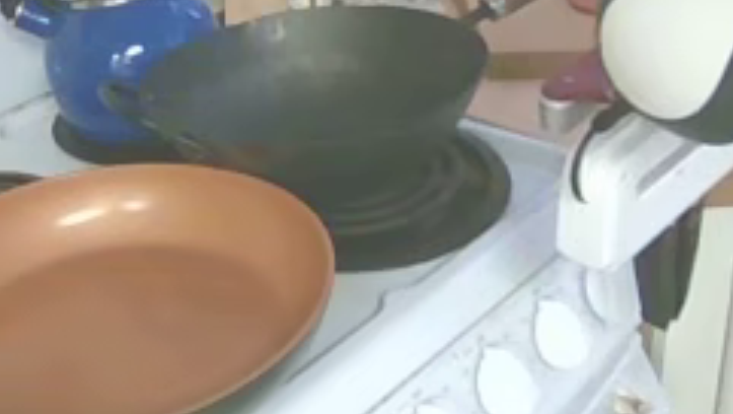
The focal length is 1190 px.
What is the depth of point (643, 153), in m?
0.66
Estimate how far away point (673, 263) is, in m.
0.74
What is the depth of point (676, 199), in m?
0.70
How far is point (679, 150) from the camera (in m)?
0.70
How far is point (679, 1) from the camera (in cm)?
51.9
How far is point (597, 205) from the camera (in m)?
0.66
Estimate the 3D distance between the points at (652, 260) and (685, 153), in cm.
8.2
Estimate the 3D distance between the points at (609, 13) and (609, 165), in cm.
12.9
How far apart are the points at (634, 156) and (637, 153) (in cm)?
0.3
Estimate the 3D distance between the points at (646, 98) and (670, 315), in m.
0.28
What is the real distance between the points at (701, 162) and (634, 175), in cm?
8.0
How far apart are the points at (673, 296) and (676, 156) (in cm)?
11.4
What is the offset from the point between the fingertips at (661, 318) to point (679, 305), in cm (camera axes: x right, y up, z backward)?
0.6, 1.1, 1.4
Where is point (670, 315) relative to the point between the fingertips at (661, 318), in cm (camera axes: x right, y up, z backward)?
-0.1, 0.6, 1.9
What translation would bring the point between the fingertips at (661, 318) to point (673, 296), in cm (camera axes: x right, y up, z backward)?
-0.1, 1.9, 2.4
